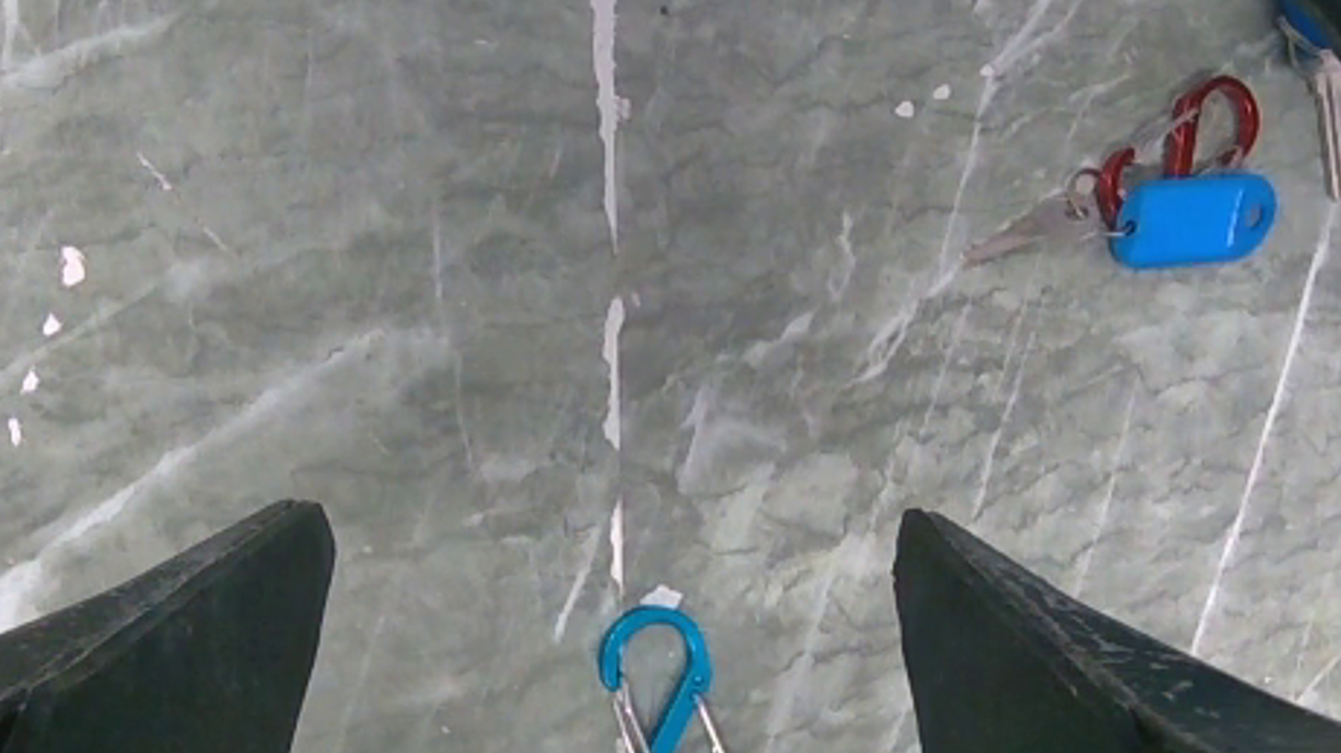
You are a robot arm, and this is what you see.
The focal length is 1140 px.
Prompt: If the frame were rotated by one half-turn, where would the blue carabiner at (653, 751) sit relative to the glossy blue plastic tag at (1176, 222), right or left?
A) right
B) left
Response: A) right

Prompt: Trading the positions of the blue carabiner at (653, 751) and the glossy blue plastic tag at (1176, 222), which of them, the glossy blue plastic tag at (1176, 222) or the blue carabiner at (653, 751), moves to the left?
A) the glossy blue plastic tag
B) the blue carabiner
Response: A) the glossy blue plastic tag

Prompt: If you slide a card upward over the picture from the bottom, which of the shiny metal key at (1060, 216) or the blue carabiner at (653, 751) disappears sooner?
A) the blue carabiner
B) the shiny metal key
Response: A) the blue carabiner

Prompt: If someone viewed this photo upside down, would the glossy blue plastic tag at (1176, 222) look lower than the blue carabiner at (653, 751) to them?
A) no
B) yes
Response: B) yes

